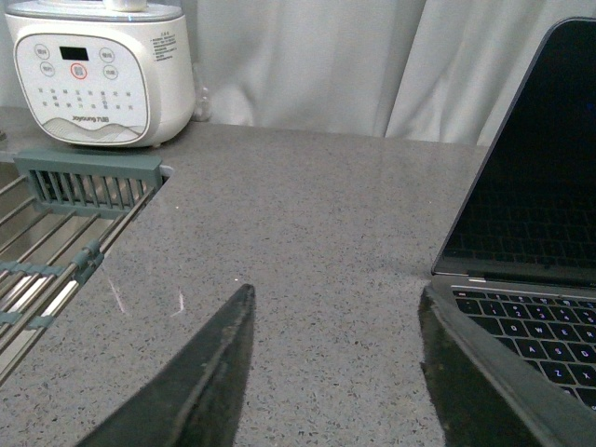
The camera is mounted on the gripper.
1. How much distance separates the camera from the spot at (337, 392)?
24.3 centimeters.
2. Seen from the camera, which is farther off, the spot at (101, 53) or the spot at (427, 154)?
The spot at (427, 154).
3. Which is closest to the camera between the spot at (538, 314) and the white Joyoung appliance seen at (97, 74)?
The spot at (538, 314).
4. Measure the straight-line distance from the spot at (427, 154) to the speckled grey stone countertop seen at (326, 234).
29.8 centimeters.
